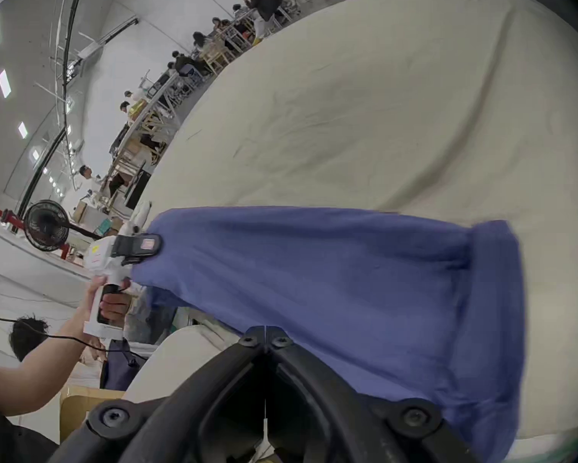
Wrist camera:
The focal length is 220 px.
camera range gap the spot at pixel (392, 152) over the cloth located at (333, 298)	0.045 metres
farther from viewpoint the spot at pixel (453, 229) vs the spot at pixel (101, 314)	the spot at pixel (101, 314)
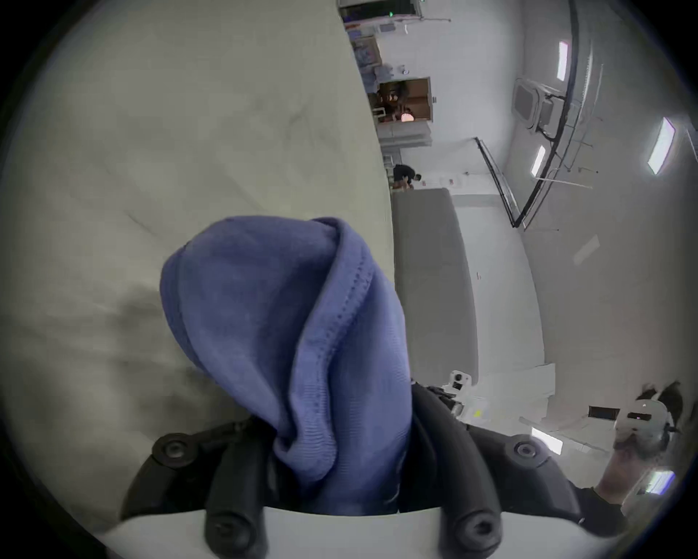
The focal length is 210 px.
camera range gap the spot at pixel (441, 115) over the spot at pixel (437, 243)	3.086 metres
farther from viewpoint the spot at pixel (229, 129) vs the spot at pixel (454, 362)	the spot at pixel (454, 362)
